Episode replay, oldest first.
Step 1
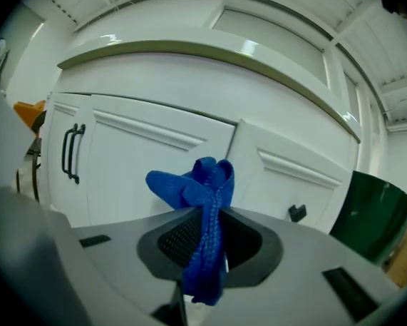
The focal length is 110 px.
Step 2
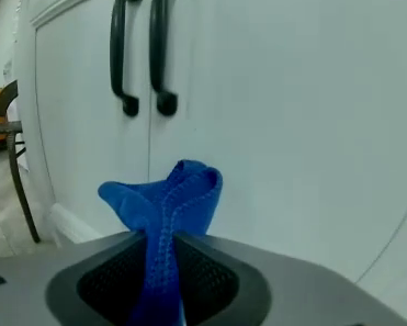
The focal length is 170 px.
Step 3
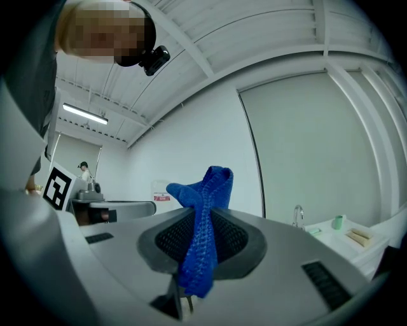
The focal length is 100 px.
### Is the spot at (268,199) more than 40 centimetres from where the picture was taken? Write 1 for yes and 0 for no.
1

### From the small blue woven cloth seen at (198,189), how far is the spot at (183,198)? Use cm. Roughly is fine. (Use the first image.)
2 centimetres

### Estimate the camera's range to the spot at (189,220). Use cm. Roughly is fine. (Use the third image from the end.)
9 centimetres

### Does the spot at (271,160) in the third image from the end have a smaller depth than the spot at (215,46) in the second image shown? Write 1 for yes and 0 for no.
0

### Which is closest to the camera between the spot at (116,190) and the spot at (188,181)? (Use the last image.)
the spot at (188,181)

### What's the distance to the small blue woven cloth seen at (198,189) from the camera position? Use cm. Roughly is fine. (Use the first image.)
12 centimetres

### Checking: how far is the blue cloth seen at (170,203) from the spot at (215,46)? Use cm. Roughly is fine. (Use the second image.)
12 centimetres

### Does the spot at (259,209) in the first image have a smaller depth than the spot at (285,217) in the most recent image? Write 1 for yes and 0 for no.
1

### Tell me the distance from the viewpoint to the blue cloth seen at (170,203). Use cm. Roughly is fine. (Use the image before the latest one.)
12 centimetres

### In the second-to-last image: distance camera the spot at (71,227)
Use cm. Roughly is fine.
26 centimetres

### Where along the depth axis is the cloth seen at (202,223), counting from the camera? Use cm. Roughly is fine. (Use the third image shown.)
10 centimetres

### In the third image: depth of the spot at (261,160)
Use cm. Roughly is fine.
92 centimetres

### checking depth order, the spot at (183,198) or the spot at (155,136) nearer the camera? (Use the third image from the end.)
the spot at (183,198)

